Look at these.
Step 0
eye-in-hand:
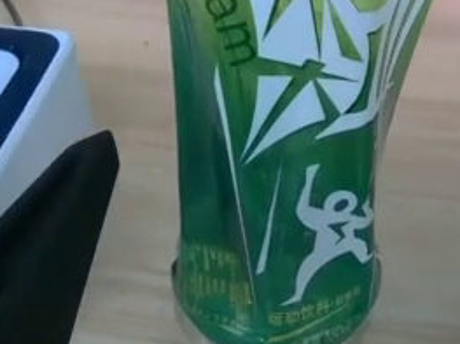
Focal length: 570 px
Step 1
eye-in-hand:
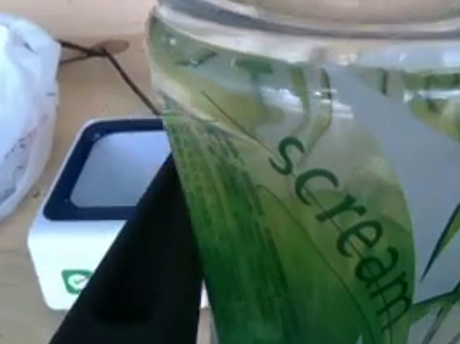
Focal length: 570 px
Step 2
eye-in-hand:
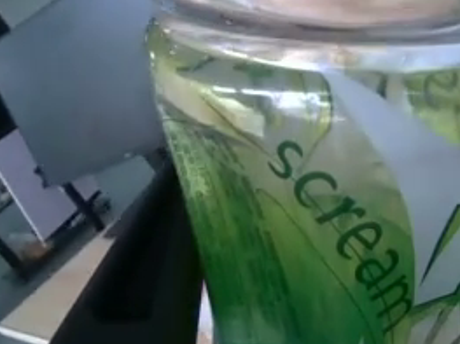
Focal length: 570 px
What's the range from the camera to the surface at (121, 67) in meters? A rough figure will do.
About 0.95 m.
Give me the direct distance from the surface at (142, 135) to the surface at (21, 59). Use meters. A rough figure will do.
About 0.29 m.
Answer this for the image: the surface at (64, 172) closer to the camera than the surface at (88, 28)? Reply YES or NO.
NO.
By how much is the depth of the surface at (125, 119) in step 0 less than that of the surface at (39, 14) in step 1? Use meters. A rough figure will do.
0.41 m.
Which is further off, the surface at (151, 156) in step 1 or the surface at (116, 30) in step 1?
The surface at (116, 30) in step 1.
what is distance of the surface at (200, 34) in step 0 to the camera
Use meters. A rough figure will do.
About 0.11 m.
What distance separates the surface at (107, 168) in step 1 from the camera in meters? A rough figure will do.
About 0.36 m.
